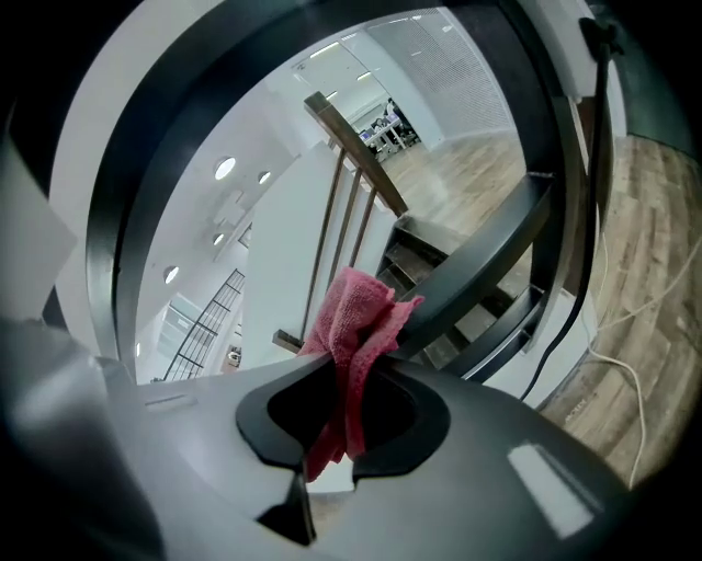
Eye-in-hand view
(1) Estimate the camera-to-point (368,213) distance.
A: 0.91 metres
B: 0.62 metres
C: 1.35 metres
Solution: C
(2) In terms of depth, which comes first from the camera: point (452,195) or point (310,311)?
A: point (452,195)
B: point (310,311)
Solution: A
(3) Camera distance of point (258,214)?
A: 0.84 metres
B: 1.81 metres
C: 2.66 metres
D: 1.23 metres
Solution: D
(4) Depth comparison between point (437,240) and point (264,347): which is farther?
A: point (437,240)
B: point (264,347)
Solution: B
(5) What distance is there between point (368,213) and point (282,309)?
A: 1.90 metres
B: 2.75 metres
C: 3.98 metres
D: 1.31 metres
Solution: D
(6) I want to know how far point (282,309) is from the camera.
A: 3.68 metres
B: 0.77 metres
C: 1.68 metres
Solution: C
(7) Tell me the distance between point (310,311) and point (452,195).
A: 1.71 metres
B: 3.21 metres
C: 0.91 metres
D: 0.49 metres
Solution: A
